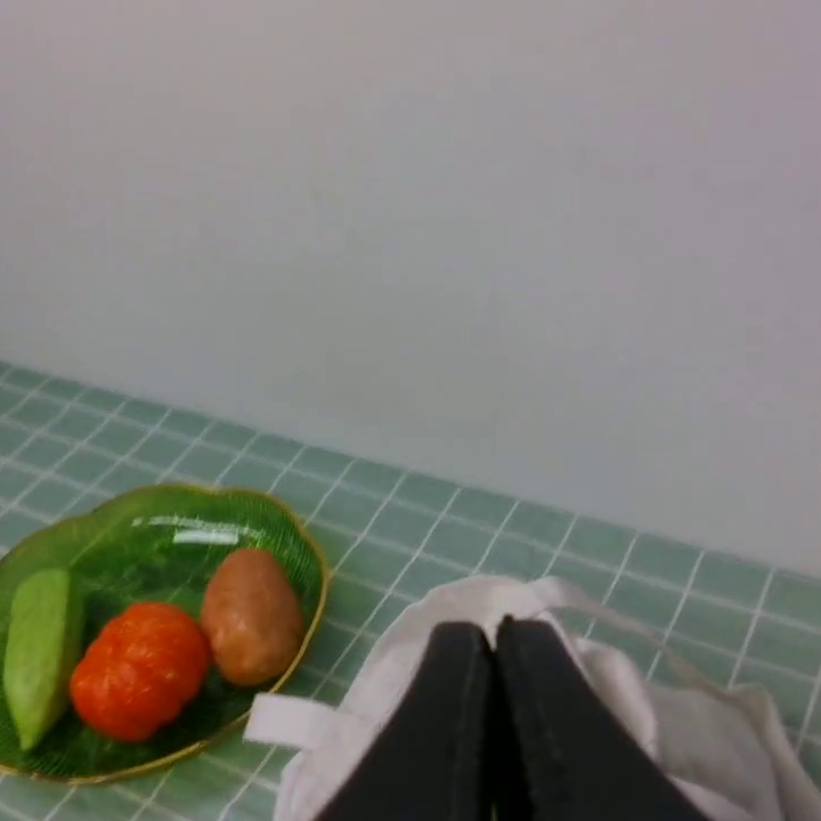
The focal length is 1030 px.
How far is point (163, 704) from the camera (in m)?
0.54
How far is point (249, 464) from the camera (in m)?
0.74
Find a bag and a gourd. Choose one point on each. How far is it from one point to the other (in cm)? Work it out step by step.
Bag: at (706, 731), depth ≈ 51.5 cm
Gourd: at (139, 674), depth ≈ 54.2 cm
Difference across the image ≈ 29.0 cm
Depth difference = 54.2 - 51.5 = 2.7 cm
Straight-line distance = sqrt(difference across the image^2 + depth difference^2) = sqrt(29.0^2 + 2.7^2) = 29.1 cm
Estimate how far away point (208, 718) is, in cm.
56.5
